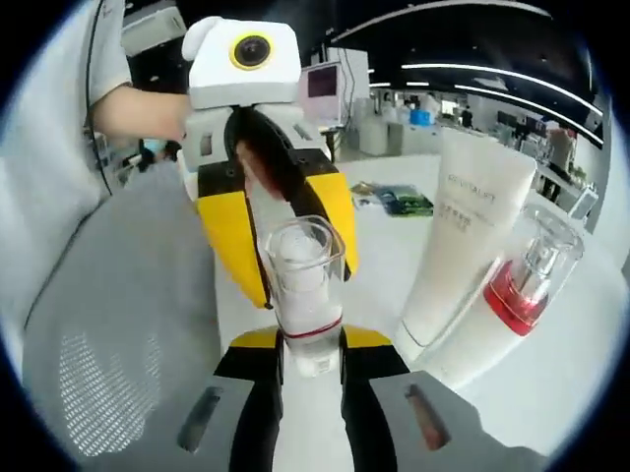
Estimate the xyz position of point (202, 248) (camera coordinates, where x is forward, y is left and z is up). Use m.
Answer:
(0.328, 0.190, -0.020)

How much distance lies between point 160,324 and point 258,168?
23.4 centimetres

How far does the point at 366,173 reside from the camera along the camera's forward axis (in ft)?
1.948

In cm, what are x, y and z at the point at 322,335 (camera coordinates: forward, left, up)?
(9.5, -0.5, -4.9)

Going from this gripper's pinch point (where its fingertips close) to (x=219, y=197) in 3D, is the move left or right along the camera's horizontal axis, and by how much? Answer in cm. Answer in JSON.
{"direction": "left", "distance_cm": 5.0}

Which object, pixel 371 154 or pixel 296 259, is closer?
pixel 296 259

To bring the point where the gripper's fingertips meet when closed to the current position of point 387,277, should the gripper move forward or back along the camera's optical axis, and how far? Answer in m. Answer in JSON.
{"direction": "forward", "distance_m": 0.123}

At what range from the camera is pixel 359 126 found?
12.029ft

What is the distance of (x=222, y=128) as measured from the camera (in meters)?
0.101

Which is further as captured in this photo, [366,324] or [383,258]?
[383,258]

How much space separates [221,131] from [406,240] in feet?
0.980

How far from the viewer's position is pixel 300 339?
0.305ft

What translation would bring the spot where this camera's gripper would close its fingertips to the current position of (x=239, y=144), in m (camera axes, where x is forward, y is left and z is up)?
(0.004, 0.062, 0.122)

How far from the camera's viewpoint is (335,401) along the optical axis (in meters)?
0.134

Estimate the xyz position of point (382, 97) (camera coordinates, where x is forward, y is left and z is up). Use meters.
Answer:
(4.547, -1.934, 3.808)

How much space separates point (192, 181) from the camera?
3.43 inches

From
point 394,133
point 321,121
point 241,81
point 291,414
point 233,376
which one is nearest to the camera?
point 233,376

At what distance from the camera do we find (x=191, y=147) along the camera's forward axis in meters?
0.091

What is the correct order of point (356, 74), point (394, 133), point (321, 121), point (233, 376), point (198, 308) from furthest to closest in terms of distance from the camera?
point (356, 74), point (394, 133), point (321, 121), point (198, 308), point (233, 376)

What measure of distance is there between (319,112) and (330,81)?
133mm

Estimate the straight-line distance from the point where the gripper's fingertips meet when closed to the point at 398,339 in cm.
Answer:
9.7

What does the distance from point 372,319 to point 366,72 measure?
17.681 ft

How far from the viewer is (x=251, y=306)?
23.0cm

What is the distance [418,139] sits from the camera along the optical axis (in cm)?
241.0

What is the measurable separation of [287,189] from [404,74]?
21.039ft

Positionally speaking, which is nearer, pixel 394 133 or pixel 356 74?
pixel 394 133

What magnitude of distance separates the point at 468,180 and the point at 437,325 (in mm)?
97
